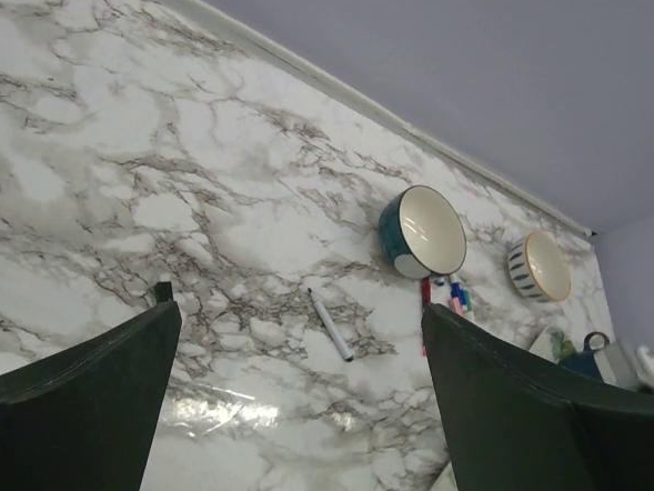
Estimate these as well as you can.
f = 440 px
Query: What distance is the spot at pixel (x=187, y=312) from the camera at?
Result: The camera is 15in from the spot at pixel (x=187, y=312).
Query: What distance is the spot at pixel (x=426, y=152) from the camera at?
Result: The camera is 27in from the spot at pixel (x=426, y=152).
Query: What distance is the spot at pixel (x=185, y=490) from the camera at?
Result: The camera is 13in from the spot at pixel (x=185, y=490).
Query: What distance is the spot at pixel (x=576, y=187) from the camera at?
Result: The camera is 32in from the spot at pixel (x=576, y=187).
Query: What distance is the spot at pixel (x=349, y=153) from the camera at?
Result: The camera is 23in from the spot at pixel (x=349, y=153).
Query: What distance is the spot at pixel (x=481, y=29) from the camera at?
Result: The camera is 21in from the spot at pixel (x=481, y=29).
